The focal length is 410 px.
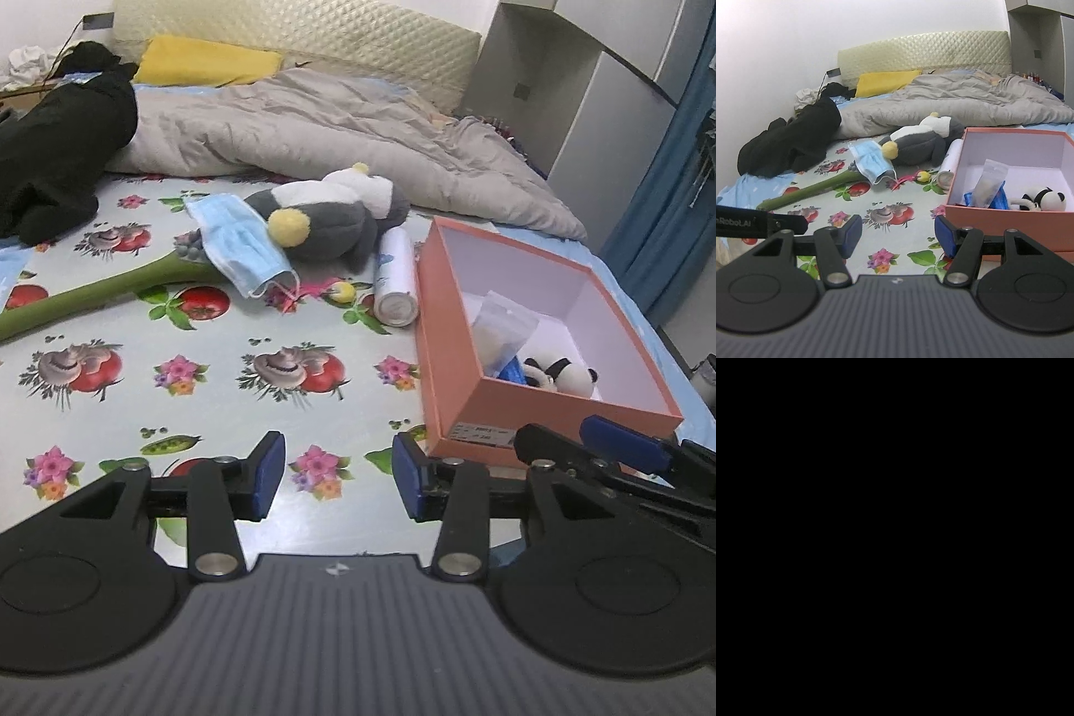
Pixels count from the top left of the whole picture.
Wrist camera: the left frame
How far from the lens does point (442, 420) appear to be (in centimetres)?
40.8

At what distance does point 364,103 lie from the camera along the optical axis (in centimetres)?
104.3

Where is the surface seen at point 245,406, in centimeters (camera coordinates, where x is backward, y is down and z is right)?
(-40.7, 4.9, -11.4)

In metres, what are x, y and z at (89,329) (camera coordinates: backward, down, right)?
(-0.413, -0.032, -0.316)

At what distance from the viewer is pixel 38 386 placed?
337 mm

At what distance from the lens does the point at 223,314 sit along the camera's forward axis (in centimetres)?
49.2

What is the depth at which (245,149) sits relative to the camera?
2.339ft

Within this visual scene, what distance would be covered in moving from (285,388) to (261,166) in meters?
0.532

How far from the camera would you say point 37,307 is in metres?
0.377

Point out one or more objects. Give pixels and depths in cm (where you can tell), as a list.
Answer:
- blue face mask (241,248): 49.8 cm
- flowered sheet (231,397): 41.0 cm
- black garment (10,160): 40.6 cm
- orange box (556,419)
- long green plush stem (65,308): 40.4 cm
- small panda plush (564,378): 50.3 cm

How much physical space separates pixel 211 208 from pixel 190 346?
209mm

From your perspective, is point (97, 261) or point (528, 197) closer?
point (97, 261)

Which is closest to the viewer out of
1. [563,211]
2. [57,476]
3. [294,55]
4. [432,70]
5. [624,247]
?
[57,476]

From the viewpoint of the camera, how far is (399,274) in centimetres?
56.2

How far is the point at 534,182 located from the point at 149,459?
4.306 ft

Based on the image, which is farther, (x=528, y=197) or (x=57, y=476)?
(x=528, y=197)

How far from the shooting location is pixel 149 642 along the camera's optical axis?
0.131ft

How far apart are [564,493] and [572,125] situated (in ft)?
7.273
